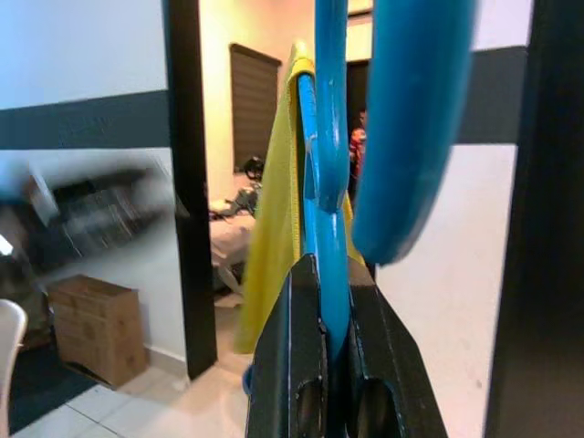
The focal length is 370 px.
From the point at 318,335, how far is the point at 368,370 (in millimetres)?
11

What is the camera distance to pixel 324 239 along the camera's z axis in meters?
0.08

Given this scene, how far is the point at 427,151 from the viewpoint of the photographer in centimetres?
6.1

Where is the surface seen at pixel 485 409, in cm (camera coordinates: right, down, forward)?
(47.1, 46.7, 89.3)

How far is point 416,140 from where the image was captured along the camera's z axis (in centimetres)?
6.0

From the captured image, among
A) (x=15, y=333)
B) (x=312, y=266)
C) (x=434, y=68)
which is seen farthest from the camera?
(x=15, y=333)

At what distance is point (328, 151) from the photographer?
7.6 cm

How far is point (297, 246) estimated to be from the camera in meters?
0.12

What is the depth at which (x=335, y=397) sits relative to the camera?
0.225ft

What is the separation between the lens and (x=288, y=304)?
75mm

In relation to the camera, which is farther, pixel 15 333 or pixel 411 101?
pixel 15 333

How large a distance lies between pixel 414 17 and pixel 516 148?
927mm

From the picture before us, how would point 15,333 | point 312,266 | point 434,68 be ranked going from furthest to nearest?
point 15,333 → point 312,266 → point 434,68

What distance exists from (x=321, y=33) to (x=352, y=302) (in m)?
0.06

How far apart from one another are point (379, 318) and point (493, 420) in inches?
42.07

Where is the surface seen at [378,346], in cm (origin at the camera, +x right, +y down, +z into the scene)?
(1.6, 2.4, 6.8)

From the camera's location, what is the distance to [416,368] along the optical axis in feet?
0.22

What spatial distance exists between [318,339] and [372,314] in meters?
0.01

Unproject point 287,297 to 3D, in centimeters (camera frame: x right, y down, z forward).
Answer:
(-0.1, 1.7, 7.7)

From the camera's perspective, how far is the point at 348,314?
74mm

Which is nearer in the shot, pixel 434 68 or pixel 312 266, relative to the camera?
pixel 434 68
